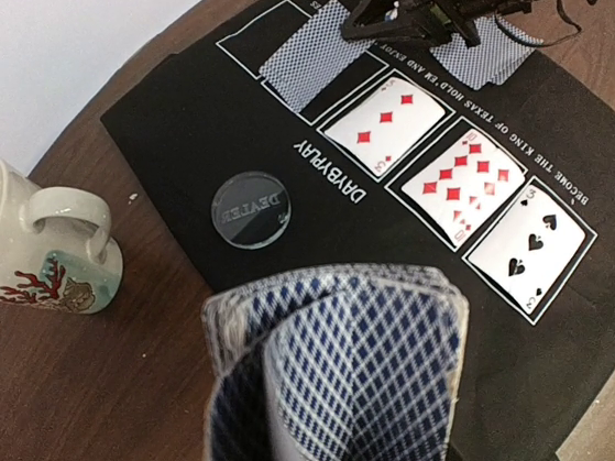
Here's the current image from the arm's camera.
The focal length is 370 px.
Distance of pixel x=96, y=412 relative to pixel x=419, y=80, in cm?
40.0 cm

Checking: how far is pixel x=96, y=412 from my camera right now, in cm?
25.3 cm

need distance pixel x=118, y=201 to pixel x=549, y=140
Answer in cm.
38.7 cm

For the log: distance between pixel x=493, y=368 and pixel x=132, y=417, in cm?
27.2 cm

